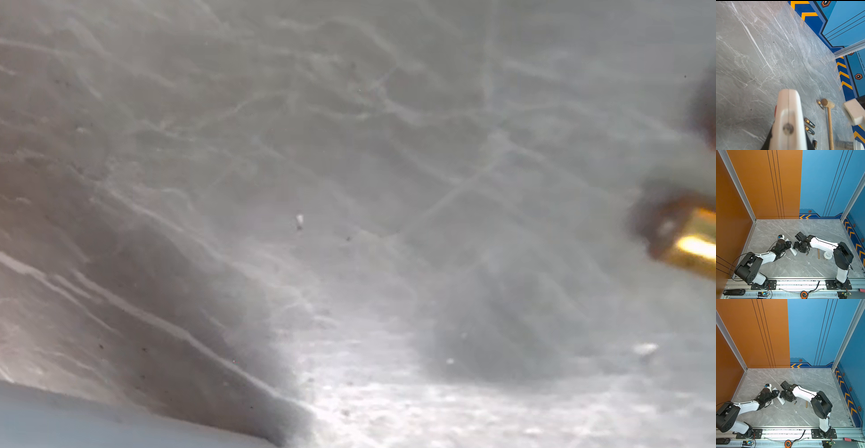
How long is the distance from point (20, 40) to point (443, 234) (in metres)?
0.100

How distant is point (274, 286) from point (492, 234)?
0.044m

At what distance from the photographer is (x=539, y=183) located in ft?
0.404

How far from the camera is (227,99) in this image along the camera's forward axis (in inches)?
4.92

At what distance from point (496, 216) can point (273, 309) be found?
4.7cm

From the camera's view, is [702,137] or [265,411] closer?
[702,137]

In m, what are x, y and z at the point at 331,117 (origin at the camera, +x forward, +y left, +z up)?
(0.124, 0.007, 0.019)

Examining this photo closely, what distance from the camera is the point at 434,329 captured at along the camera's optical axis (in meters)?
0.132

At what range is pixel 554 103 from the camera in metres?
0.120

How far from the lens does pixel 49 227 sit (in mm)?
136

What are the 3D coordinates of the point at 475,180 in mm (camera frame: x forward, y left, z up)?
(124, -19, 7)

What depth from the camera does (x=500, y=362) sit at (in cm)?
13.2

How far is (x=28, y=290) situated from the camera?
142mm

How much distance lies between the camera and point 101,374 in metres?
0.145

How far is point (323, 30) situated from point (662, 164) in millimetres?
60

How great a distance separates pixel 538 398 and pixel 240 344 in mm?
62

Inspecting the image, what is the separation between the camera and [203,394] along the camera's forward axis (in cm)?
14.2

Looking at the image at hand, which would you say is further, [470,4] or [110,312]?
[110,312]

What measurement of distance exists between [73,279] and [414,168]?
0.084 m

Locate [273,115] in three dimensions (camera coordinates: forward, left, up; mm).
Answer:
(125, 18, 20)
